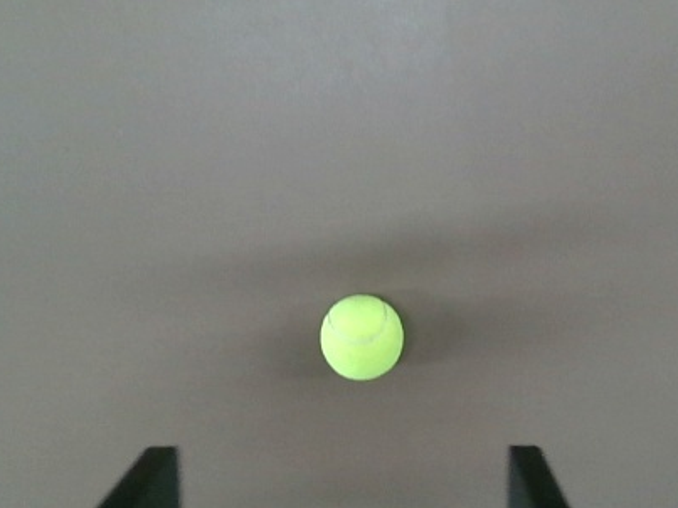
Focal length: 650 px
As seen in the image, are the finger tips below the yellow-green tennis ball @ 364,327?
Yep.
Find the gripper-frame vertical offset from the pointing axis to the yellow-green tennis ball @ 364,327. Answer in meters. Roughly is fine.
Down: 0.05 m.
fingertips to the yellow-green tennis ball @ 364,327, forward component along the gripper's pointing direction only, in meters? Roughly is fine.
0.32 m.
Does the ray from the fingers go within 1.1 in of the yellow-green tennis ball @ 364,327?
Nope.
